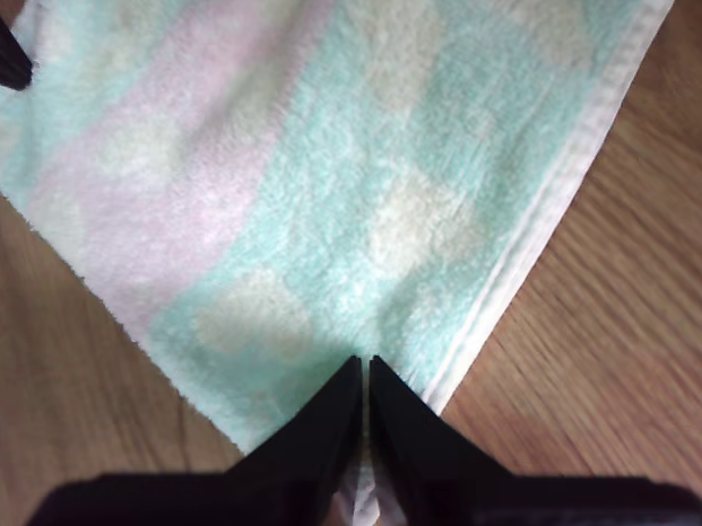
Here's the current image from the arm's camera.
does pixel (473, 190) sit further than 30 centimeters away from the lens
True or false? false
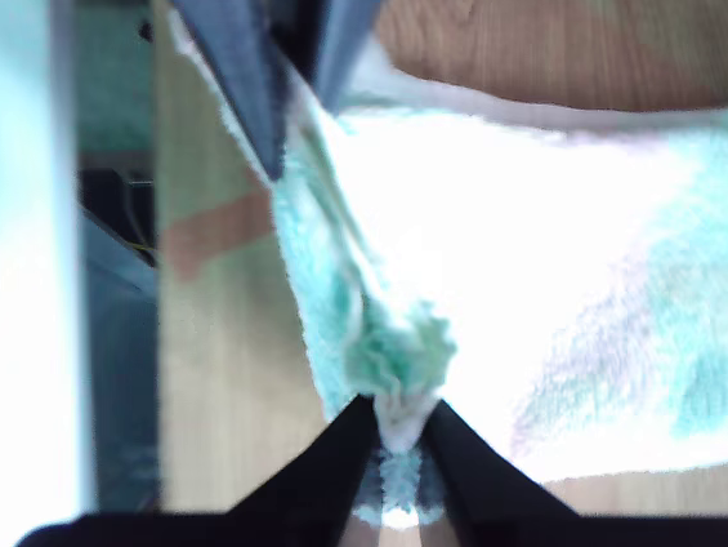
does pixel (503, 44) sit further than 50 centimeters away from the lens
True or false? false
